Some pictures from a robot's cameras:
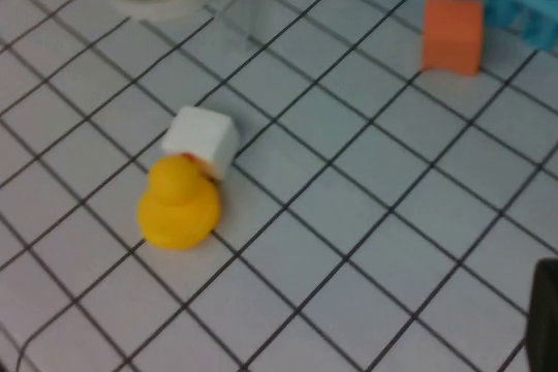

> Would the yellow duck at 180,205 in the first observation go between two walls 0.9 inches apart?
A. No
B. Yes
A.
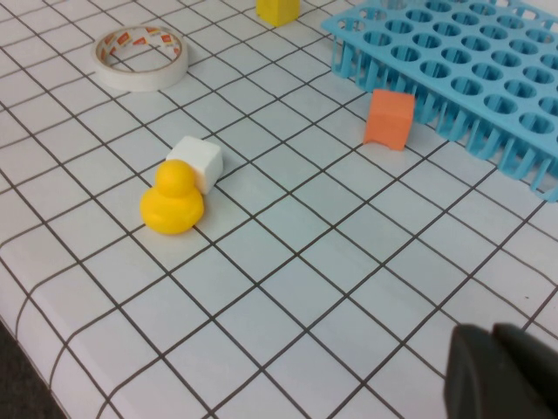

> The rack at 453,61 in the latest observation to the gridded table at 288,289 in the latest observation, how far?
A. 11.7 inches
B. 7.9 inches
A.
